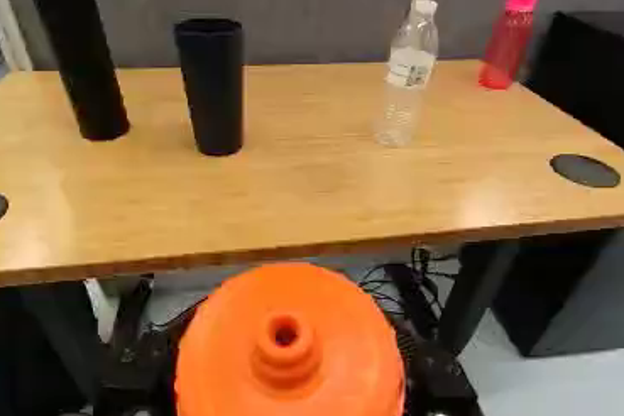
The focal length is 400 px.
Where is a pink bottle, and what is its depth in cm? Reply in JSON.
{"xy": [509, 38], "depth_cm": 76.3}
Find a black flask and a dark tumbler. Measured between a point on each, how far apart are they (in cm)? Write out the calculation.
Black flask: pixel (73, 38), depth ≈ 52.3 cm
Dark tumbler: pixel (210, 88), depth ≈ 52.6 cm
Difference across the image ≈ 19.1 cm
Depth difference = 52.6 - 52.3 = 0.3 cm
Total distance = √(difference across the image² + depth difference²) = √(19.1² + 0.3²) = 19.1 cm
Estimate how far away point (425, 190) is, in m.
0.544
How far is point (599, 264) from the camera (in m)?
0.892
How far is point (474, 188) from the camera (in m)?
0.550
